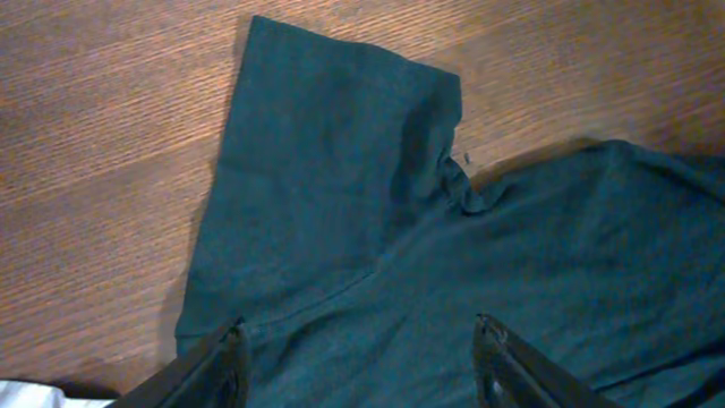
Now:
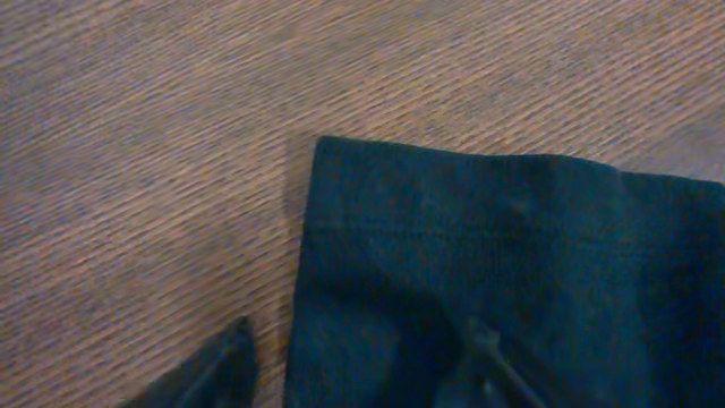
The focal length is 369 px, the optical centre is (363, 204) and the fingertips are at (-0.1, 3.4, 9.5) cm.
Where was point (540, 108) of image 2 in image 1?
[380, 20]
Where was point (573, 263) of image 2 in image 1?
[368, 96]
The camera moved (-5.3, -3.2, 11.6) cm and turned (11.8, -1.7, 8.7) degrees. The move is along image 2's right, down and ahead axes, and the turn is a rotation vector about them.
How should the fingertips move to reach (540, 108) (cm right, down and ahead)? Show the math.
In image 1: (380, 20)
Lens distortion: small
Corrected for the turn = (380, 20) rotated by (-11.8, 1.7, -8.7) degrees = (369, 106)
Parallax in x = 369 - 540 = -171 px
Pixels from centre = 369 - 363 = 6 px
Depth = (focal length × move right - pixels from centre × move ahead) / parallax = (369 × (-5.3) - 6 × 11.6) / (-171) = (-1955.7 - 69.6) / (-171) = -2025.3 / (-171) = 11.8 cm
Right of the camera = (x - centre x) × depth / focal length = (540 - 363) × 11.8 / 369 = 5.7 cm
Down from the camera = (y - centre y) × depth / focal length = (108 - 204) × 11.8 / 369 = -3.1 cm
Offset = (right, down, depth) - fingertips = (5.7, -3.1, 11.8) - (-0.1, 3.4, 9.5) = (5.8, -6.5, 2.3) cm
Between the fingers? no
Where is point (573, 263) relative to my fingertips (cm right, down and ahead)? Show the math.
In image 1: (368, 96)
Lens distortion: small
Corrected for the turn = (368, 96) rotated by (-11.8, 1.7, -8.7) degrees = (368, 174)
Parallax in x = 368 - 573 = -205 px
Pixels from centre = 368 - 363 = 5 px
Depth = (focal length × move right - pixels from centre × move ahead) / parallax = (369 × (-5.3) - 5 × 11.6) / (-205) = (-1955.7 - 58) / (-205) = -2013.7 / (-205) = 9.8 cm
Right of the camera = (x - centre x) × depth / focal length = (573 - 363) × 9.8 / 369 = 5.6 cm
Down from the camera = (y - centre y) × depth / focal length = (263 - 204) × 9.8 / 369 = 1.6 cm
Offset = (right, down, depth) - fingertips = (5.6, 1.6, 9.8) - (-0.1, 3.4, 9.5) = (5.7, -1.8, 0.3) cm
Between the fingers? no
